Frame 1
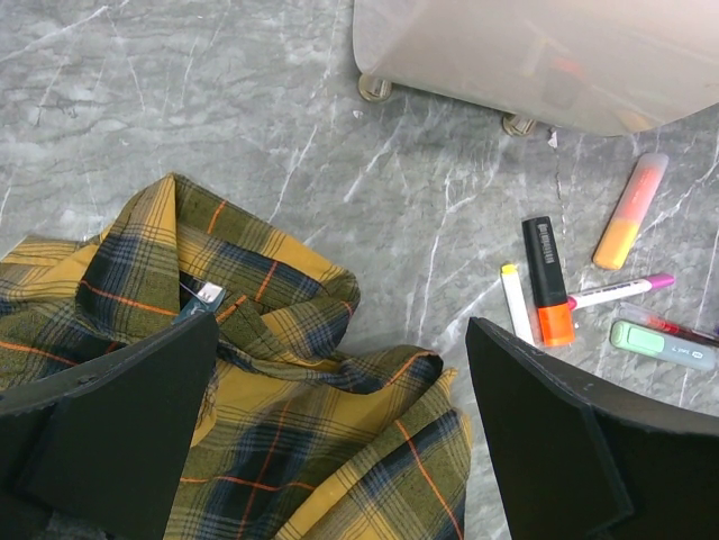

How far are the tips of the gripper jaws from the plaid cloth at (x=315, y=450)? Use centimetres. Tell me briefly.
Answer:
I estimate 16.7 cm.
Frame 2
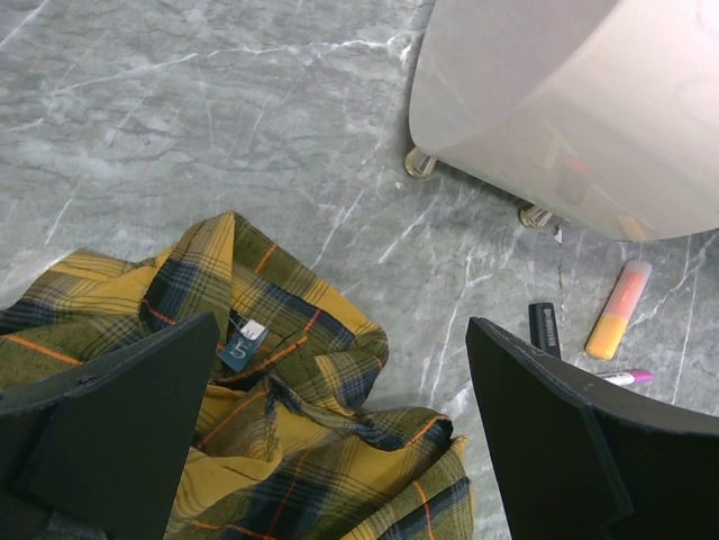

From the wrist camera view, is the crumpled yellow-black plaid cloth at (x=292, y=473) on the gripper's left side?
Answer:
yep
